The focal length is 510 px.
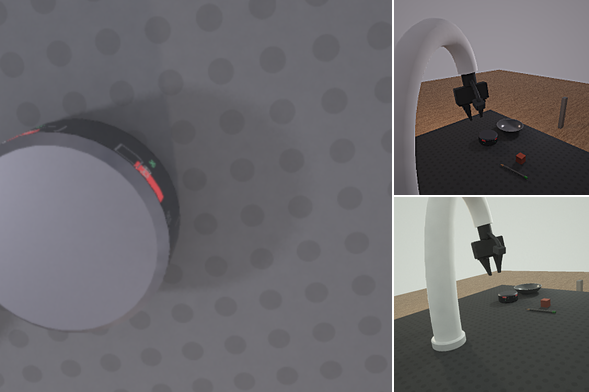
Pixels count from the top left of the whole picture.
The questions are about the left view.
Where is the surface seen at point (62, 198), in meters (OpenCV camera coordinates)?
(-0.050, 0.001, 0.190)

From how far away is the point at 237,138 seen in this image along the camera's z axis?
0.689ft

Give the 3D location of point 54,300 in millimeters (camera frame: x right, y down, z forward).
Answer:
(-56, 42, 205)

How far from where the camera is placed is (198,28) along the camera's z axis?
7.77 inches

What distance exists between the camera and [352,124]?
202mm

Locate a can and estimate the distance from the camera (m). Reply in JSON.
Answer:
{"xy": [69, 225], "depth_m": 0.193}

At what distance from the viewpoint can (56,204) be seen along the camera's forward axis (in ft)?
0.627

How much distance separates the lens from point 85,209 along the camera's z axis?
0.624ft

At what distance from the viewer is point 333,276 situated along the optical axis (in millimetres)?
225

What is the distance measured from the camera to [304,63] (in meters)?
0.197

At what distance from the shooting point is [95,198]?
0.188m
